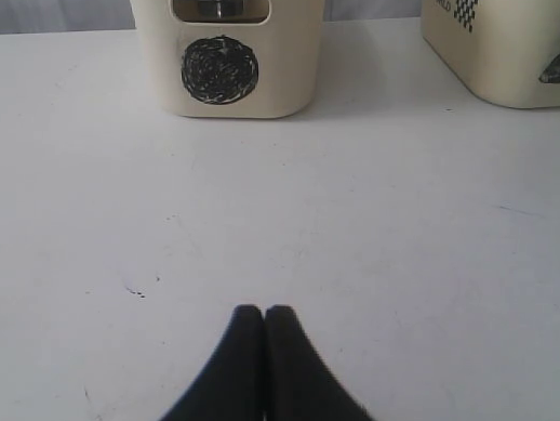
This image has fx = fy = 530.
Operator: What's the camera depth reading for the spot at (58, 241)?
Robot: 36.0 cm
Operator: What's the spatial distance between the spot at (404, 240) and the spot at (23, 134)?
Robot: 34.4 cm
Operator: what depth is the spot at (150, 347) at
Robot: 29.4 cm
Operator: Tell me the distance from the viewpoint to the spot at (404, 240).
Robot: 37.0 cm
Operator: What's the length of the vector from the spot at (374, 185) to the spot at (150, 347)?
Robot: 21.5 cm
Operator: Determine the distance from the spot at (58, 241) to the spot at (337, 14).
Robot: 53.9 cm
